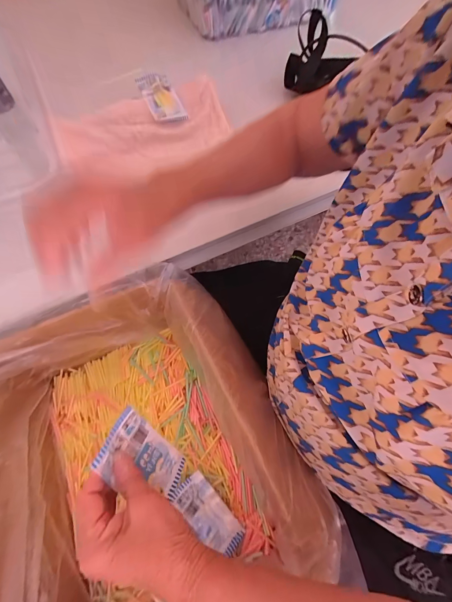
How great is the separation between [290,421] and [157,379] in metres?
0.242

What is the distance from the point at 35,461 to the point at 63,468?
0.266 ft

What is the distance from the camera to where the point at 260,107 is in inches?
33.47

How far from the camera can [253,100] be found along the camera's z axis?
0.829 meters

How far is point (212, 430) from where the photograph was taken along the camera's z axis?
43.4cm

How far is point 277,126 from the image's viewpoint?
30.7 cm

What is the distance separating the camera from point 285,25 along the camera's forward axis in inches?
26.91

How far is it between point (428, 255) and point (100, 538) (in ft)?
1.048

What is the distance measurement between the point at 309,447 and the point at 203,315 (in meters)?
0.200

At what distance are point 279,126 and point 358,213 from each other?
0.496 ft

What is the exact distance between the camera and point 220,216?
0.362m

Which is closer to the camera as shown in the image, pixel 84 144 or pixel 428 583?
pixel 428 583

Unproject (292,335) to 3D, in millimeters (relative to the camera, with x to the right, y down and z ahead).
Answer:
(77, 40, 304)

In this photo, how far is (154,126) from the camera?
48.7cm

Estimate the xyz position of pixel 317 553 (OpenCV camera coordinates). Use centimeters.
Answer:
(8.5, 23.5, 24.5)

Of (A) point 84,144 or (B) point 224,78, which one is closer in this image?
(A) point 84,144

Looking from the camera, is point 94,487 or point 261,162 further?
point 261,162

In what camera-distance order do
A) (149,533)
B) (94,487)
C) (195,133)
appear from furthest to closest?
(195,133), (94,487), (149,533)

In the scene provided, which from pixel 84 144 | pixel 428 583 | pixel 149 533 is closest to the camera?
pixel 149 533

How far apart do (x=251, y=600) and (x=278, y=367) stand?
19.2cm

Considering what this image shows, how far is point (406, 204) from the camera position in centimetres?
20.1

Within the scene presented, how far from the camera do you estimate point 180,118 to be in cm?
49.7

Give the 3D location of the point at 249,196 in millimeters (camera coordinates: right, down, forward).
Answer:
(31, -138, 349)
